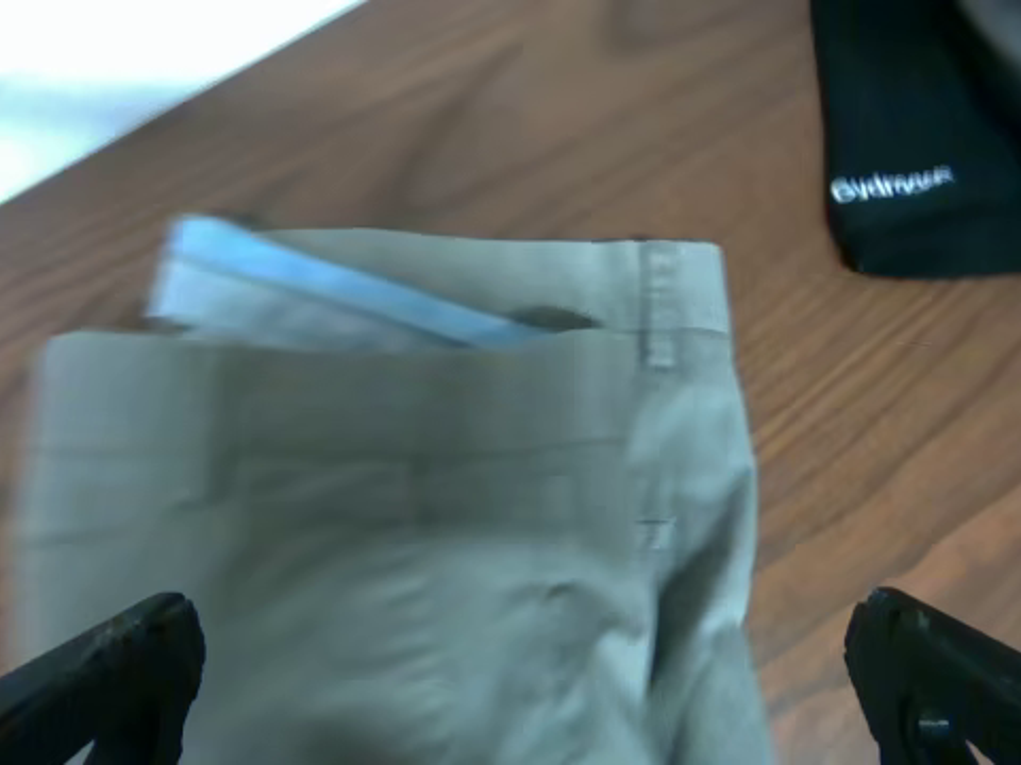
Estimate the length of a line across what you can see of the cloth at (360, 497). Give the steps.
True size ≈ 23.1 cm
Edges: (20, 497), (754, 497)
Size in pixels = 754 - 20 = 734 px
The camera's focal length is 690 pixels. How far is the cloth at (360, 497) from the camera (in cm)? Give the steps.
Depth = focal length * true size / size in pixels = 690 * 23.1 / 734 = 21.7 cm
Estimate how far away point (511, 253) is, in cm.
27.5
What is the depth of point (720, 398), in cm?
25.4
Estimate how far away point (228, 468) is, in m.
0.21
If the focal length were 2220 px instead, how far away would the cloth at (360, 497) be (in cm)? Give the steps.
Depth = focal length * true size / size in pixels = 2220 * 23.1 / 734 = 69.9 cm
